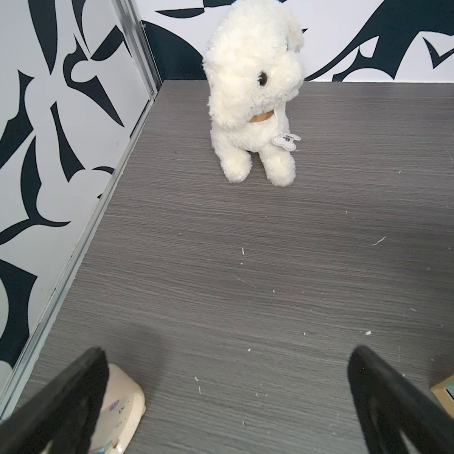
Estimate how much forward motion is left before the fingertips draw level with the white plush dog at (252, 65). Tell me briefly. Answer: Something like 9.5 inches.
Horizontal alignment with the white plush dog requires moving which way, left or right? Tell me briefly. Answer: From what I can see, right.
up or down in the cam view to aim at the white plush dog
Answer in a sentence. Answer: It has to go up to point at the white plush dog.
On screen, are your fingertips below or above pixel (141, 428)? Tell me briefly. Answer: The fingertips appear above pixel (141, 428) in the picture.
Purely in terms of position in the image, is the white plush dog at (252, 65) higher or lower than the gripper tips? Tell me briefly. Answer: The white plush dog at (252, 65) is higher in the image.
